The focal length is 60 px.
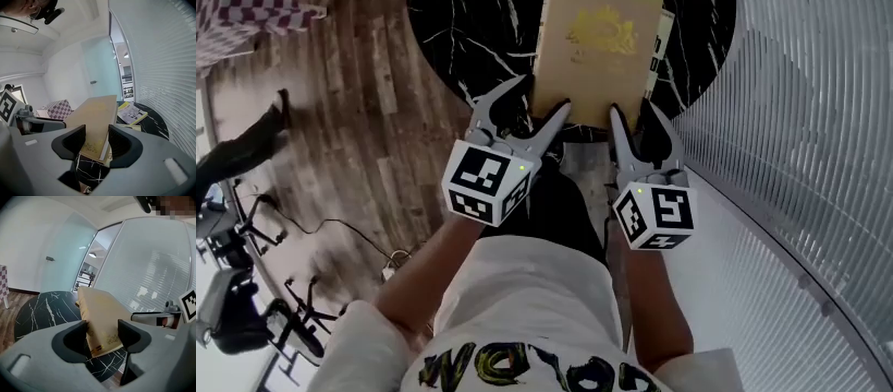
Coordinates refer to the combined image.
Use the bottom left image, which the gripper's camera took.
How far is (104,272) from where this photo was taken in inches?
31.93

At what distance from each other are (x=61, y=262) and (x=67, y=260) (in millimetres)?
162

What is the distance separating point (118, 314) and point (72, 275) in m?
1.646

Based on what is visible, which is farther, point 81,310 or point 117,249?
point 117,249

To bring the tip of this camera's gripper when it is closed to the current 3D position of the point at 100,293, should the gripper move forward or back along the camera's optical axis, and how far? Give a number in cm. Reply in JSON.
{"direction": "forward", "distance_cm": 5.7}

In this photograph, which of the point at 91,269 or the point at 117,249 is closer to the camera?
the point at 117,249

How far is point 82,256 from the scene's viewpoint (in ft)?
4.495

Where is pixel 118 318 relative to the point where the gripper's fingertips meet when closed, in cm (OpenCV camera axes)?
(2.7, 0.2, 0.6)

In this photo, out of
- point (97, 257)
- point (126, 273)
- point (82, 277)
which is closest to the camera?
point (126, 273)

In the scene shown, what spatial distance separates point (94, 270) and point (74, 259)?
6.690 ft

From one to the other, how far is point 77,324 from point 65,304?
441mm

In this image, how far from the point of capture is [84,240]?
1145mm

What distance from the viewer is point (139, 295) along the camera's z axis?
475 mm

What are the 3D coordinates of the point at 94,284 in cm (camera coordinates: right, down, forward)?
(-6.1, -16.0, 93.7)

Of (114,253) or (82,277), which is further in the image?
(82,277)

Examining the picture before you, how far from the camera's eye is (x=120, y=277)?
2.075 feet

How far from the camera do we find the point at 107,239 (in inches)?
52.87

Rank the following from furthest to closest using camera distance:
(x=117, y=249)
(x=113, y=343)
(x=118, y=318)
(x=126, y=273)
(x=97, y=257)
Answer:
1. (x=97, y=257)
2. (x=117, y=249)
3. (x=126, y=273)
4. (x=118, y=318)
5. (x=113, y=343)

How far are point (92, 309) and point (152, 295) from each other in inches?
22.11

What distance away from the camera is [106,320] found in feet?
0.341

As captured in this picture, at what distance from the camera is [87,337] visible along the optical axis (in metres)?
0.088

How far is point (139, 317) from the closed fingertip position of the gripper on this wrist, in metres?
0.079

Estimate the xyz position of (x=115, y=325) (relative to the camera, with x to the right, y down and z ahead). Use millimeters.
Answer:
(33, 60, 100)

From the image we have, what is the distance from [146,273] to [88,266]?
3.087 m

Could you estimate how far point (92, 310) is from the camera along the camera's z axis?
111mm

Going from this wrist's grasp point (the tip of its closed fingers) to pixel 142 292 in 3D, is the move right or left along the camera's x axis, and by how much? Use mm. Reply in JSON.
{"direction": "right", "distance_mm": 403}

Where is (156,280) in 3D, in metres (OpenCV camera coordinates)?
(0.517, -0.121, 0.362)
